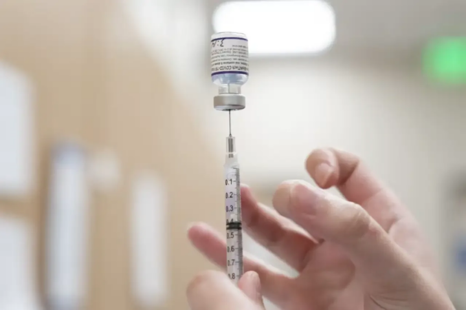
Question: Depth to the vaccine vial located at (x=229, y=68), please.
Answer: 31.2cm

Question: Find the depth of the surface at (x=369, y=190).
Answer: 37.9cm

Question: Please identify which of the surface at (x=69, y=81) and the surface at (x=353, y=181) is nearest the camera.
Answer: the surface at (x=353, y=181)

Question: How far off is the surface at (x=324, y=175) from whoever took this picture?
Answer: 34.5cm

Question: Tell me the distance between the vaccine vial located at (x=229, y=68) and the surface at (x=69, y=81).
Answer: 17.8cm

